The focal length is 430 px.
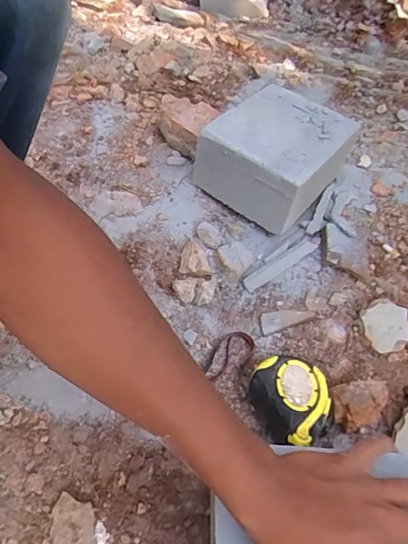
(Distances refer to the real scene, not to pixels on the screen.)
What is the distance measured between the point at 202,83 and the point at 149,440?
0.661 m

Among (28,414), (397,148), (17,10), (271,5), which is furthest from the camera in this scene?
(271,5)

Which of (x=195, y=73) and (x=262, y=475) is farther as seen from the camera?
(x=195, y=73)

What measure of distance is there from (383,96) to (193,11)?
22.82 inches

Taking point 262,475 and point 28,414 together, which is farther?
point 28,414

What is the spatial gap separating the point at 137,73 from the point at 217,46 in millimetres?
189

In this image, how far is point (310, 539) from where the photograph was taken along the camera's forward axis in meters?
0.288

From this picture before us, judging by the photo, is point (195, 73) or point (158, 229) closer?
point (158, 229)

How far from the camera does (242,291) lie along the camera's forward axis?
0.582 metres

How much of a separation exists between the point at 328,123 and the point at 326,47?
52.2 cm

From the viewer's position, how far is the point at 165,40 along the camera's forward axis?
3.054ft

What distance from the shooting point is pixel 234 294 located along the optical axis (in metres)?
0.582

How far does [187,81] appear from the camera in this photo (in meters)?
0.831

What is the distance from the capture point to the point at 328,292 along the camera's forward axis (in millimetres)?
573

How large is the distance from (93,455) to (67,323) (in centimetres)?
24.9

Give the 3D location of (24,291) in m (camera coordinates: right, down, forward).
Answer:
(-0.102, 0.011, 0.244)

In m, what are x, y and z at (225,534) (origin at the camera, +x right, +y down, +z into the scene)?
(0.015, 0.190, 0.328)

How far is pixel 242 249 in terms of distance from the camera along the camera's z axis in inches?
23.51

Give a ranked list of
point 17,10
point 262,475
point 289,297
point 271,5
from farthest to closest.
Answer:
point 271,5 > point 289,297 > point 262,475 > point 17,10

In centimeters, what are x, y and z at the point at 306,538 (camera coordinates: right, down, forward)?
(6.5, 16.9, 28.8)

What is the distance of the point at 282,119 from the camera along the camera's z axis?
60.3 cm

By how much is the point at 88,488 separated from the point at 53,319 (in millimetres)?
254

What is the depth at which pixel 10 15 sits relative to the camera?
209 mm
